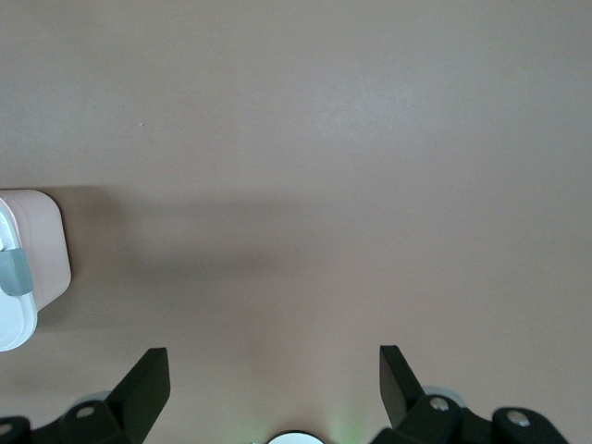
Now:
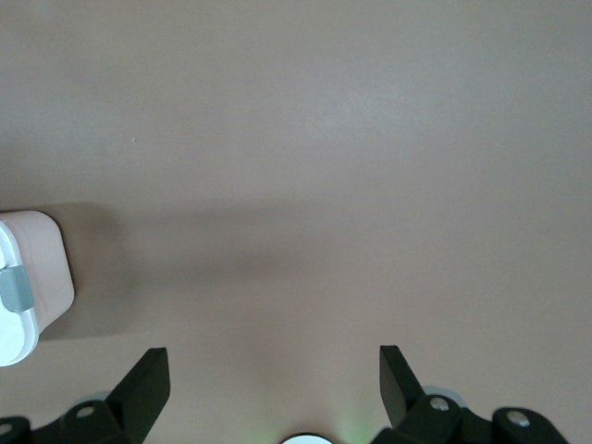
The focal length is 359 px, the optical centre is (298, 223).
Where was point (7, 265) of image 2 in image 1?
[5, 247]
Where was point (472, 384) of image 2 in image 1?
[466, 389]
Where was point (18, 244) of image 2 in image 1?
[17, 226]
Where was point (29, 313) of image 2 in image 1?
[27, 297]
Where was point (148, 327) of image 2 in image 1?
[145, 316]
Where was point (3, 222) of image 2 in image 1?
[3, 200]
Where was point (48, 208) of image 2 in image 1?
[50, 189]
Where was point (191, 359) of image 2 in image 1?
[186, 350]
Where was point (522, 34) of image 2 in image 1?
[541, 42]
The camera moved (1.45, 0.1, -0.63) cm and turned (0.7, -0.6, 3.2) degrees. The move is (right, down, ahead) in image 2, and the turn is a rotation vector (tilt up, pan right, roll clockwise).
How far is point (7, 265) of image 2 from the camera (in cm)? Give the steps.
In image 1: (5, 247)
Lens distortion: small
Without the rotation = (5, 247) rotated by (-0.7, 0.6, -3.2) degrees = (13, 267)
Parallax in x = 13 − 7 = 6 px, too small to triangulate
Depth ≈ 49.3 cm
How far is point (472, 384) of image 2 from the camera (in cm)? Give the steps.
In image 1: (466, 389)
Lens distortion: small
Without the rotation = (466, 389) rotated by (-0.7, 0.6, -3.2) degrees = (481, 385)
Parallax in x = 481 − 472 = 9 px, too small to triangulate
Depth ≈ 67.7 cm
